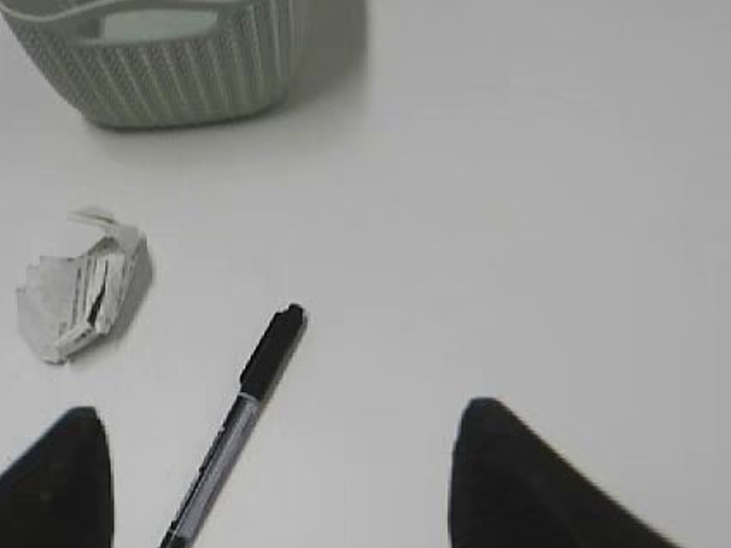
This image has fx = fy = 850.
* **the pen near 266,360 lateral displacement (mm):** left by 4
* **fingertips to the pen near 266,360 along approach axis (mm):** 218
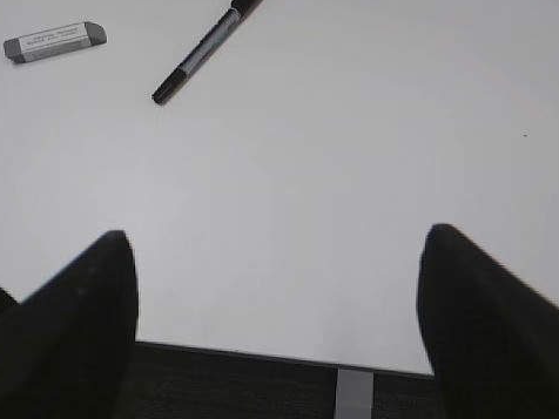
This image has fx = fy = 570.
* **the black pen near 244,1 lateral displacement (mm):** left by 21
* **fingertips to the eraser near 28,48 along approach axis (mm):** 283
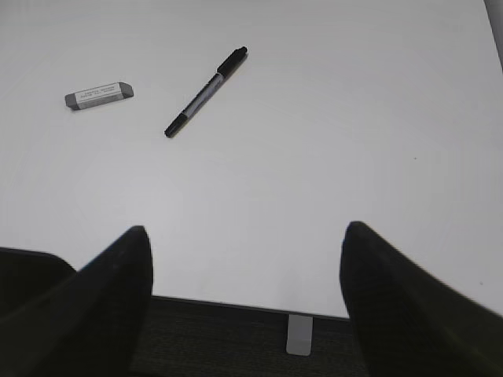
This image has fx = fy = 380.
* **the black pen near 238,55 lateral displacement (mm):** left by 5
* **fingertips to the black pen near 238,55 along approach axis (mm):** 337
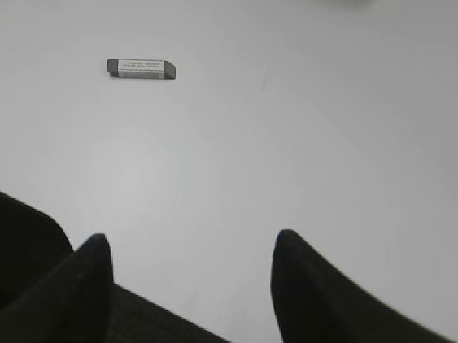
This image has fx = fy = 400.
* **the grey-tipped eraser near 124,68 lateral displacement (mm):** left by 61
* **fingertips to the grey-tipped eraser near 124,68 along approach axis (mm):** 287
